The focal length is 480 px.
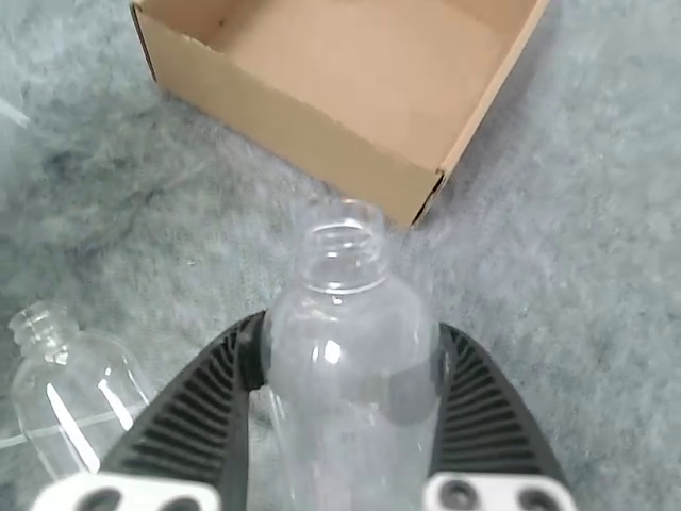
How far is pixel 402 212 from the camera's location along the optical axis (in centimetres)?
22.6

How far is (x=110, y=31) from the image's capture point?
0.896 feet

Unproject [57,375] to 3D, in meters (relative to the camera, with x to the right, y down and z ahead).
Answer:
(-0.121, 0.049, 0.199)

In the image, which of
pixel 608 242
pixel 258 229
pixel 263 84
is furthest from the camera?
pixel 608 242

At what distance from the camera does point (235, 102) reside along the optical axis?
0.220 metres

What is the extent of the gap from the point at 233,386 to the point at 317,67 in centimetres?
22.8

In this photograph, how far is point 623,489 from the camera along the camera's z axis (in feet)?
0.713

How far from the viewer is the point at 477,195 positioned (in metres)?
0.268

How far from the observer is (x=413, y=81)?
291 millimetres

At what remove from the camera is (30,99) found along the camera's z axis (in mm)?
248

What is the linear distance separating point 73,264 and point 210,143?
3.48 inches

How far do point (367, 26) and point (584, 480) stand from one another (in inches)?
10.91

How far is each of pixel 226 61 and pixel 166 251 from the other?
9.0 centimetres

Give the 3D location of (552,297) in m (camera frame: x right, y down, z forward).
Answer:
(0.106, 0.021, 0.252)

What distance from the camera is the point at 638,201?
11.32 inches

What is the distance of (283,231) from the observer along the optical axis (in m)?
0.239

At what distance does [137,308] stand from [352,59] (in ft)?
0.616

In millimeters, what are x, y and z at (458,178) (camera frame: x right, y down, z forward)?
(61, -44, 271)

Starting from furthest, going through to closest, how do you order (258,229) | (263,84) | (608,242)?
1. (608,242)
2. (258,229)
3. (263,84)

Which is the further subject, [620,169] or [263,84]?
[620,169]

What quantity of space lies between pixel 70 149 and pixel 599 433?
11.44 inches

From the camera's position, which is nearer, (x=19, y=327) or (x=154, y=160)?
(x=19, y=327)

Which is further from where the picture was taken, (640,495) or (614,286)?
(614,286)
